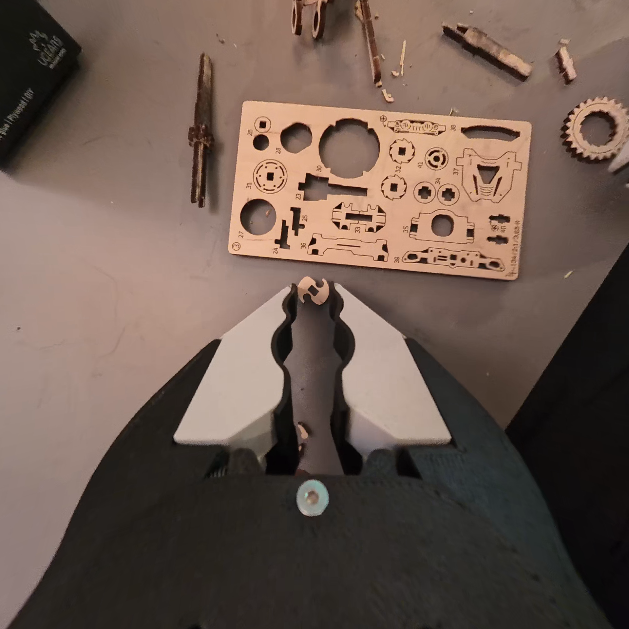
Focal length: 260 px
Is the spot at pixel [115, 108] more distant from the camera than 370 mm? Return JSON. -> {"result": false}
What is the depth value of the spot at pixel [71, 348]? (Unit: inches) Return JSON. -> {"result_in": 6.6}
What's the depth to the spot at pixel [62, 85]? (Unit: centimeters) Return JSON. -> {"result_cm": 16.6}
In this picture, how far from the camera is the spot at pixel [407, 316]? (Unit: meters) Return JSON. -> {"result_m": 0.157}
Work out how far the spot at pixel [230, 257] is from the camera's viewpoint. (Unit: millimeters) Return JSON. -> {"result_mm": 162}
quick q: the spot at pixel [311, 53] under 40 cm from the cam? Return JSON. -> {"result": true}
